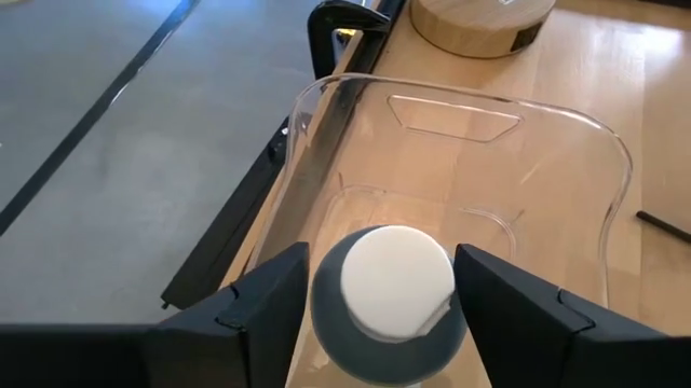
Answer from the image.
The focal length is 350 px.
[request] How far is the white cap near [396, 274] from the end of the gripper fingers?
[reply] 2.0 centimeters.
